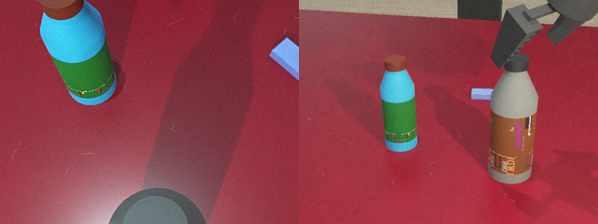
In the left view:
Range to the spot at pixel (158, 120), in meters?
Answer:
About 0.380 meters.
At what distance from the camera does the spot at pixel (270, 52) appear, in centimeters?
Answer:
The depth is 40.4 centimeters.
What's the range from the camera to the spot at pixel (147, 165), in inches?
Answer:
The spot at pixel (147, 165) sits about 14.3 inches away.
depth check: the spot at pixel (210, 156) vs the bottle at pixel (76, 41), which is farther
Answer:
Looks like the spot at pixel (210, 156).
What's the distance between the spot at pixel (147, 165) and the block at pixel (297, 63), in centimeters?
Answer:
Somewhere around 17.8 centimeters.
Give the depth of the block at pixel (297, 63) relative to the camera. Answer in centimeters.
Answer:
Looks like 38.5 centimeters.
